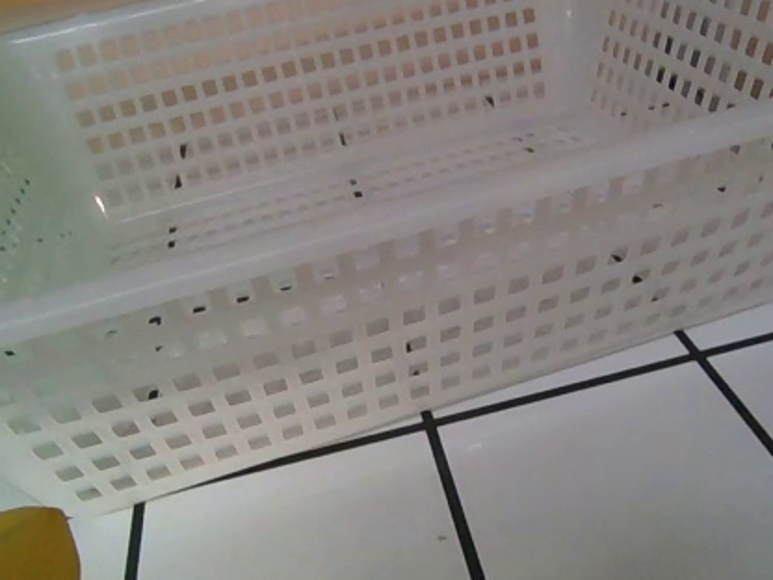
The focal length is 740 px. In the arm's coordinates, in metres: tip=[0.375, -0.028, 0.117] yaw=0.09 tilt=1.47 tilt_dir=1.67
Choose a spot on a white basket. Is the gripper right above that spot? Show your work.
White basket: at (381, 255)
Spot straight below the gripper: below the picture
Gap right in the picture ≈ -0.012 m
Gap up in the picture ≈ 0.096 m
Picture right, in the arm's axes = (cos(yaw), sin(yaw)) = (cos(0.09), sin(0.09)) = (0.996, 0.090)
Picture up, in the arm's axes = (-sin(yaw), cos(yaw)) = (-0.090, 0.996)
Move = gap right × picture right + gap up × picture up = -0.012 × (0.996, 0.090) + 0.096 × (-0.090, 0.996) = (-0.021, 0.095) m
Target = tip + move = (0.375, -0.028) + (-0.021, 0.095) = (0.354, 0.067) m
Distance to move = √((-0.021)² + 0.095²) = 0.097 m
Lined up (within 0.02 m)? 0.097 ≥ 0.02, so no
